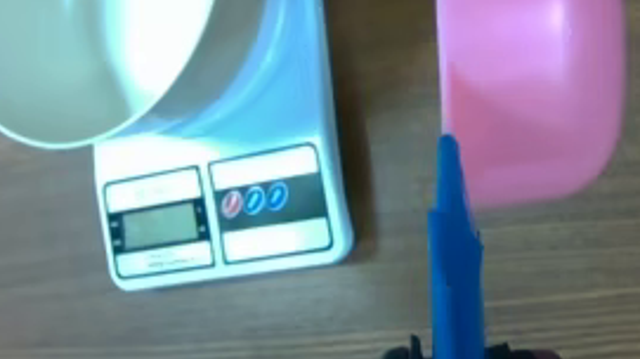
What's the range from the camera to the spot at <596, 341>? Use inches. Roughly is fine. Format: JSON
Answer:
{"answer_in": 14}
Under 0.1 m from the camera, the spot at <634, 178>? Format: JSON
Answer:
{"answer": false}
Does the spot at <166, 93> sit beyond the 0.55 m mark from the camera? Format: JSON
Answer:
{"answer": false}
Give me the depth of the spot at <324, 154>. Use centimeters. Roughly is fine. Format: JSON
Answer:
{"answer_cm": 39}
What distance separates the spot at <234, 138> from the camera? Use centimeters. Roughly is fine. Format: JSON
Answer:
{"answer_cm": 42}
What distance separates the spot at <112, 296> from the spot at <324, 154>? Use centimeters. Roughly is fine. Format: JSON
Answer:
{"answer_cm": 18}
